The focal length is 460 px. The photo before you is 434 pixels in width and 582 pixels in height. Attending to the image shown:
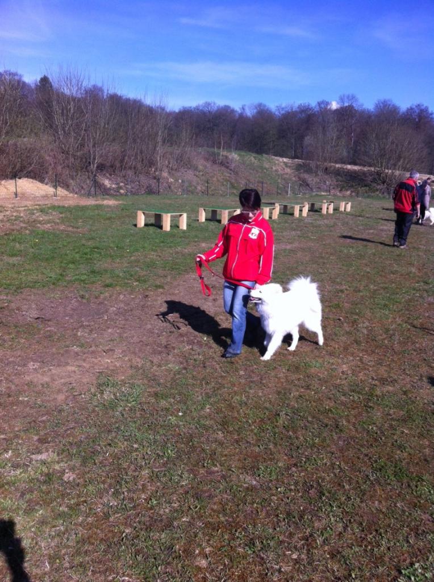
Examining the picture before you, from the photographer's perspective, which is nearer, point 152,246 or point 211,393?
point 211,393

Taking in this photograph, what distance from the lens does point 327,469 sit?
133 inches

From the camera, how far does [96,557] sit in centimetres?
256

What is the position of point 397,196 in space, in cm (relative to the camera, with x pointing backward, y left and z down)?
(-1201, -474, -248)

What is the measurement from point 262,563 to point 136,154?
37118 millimetres

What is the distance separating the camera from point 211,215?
57.8ft

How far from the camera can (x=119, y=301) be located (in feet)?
23.9

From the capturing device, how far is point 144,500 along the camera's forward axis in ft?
9.85

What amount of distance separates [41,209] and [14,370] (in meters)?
12.4

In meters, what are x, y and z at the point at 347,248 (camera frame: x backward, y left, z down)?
(-13.23, -3.78, -1.22)

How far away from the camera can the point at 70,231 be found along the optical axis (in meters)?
13.2

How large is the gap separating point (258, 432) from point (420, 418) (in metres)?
1.52

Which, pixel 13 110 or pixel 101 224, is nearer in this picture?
pixel 101 224

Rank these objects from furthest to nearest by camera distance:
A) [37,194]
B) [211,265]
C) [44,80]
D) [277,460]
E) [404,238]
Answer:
[44,80], [37,194], [404,238], [211,265], [277,460]

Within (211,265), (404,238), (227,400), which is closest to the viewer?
(227,400)

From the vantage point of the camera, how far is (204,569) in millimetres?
2514

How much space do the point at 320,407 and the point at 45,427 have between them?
2444 millimetres

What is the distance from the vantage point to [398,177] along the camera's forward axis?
39.0 metres

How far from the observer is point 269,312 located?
5055 mm

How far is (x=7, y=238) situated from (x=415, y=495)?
10.9m

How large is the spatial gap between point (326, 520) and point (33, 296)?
231 inches

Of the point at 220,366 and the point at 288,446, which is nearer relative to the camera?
the point at 288,446

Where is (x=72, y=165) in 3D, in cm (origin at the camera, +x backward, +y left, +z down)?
(-3216, 1010, -883)
